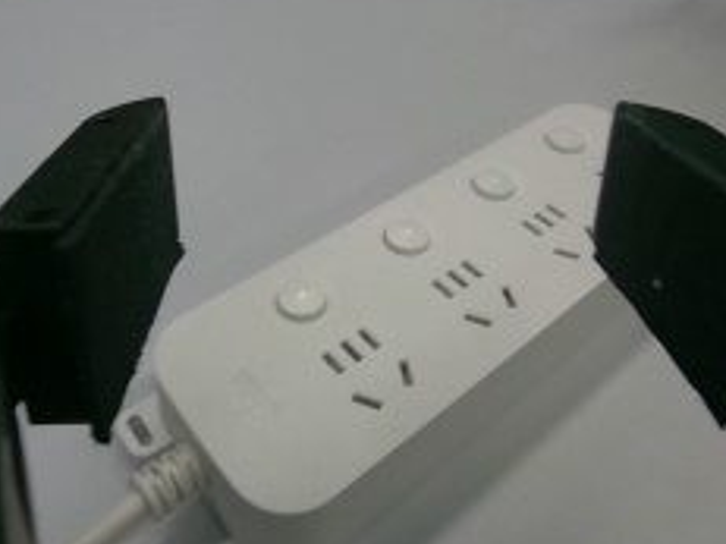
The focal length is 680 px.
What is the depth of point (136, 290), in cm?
9.1
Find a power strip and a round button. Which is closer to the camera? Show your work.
Power strip: pixel (341, 369), depth ≈ 18.4 cm
Round button: pixel (407, 234), depth ≈ 22.1 cm
Comparison: 18.4 < 22.1
Closer to the camera: power strip
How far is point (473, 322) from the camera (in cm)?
19.7
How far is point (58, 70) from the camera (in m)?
0.352
